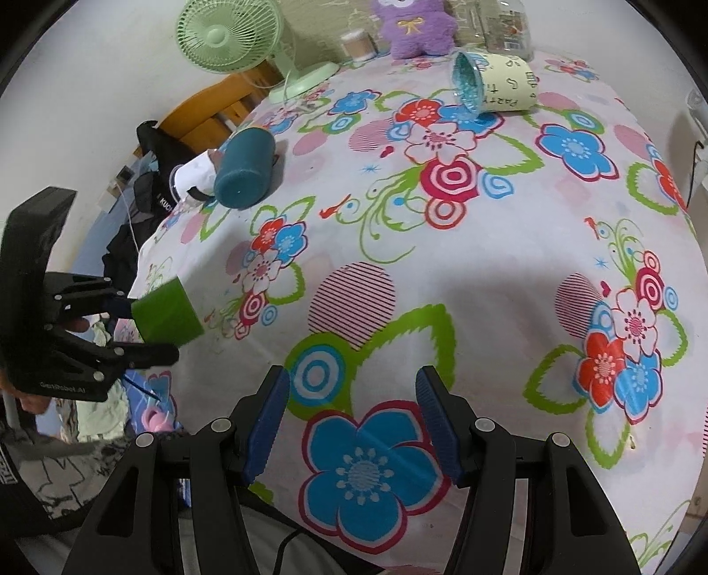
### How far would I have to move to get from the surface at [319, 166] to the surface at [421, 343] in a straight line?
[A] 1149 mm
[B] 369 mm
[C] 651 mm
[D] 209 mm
D

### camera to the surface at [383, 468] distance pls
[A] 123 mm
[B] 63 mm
A

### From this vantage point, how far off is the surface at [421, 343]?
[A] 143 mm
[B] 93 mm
A

